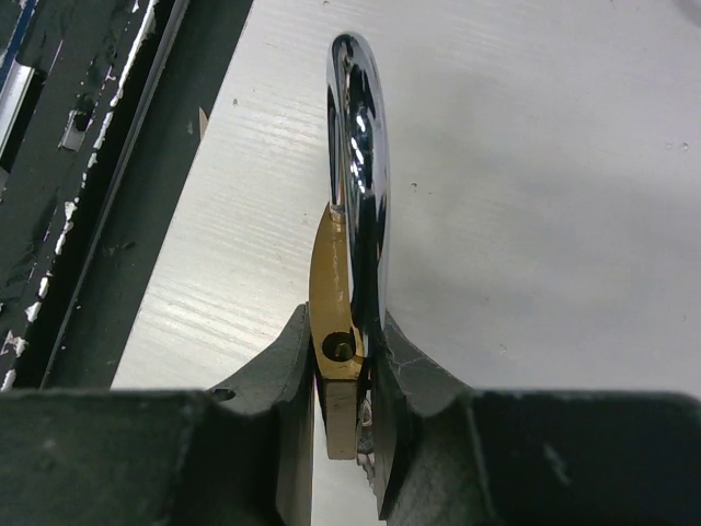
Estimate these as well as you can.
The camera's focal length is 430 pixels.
| which farther the point at (337, 382) vs the point at (54, 270) | the point at (54, 270) |
| the point at (299, 59) distance from viewpoint | 189 millimeters |
| depth of the point at (15, 380) | 195 millimeters |
| the point at (346, 439) range from camera | 122 millimeters |
| Euclidean the point at (322, 34)–the point at (346, 439) | 167 millimeters |
| the point at (586, 213) depth value | 168 millimeters |
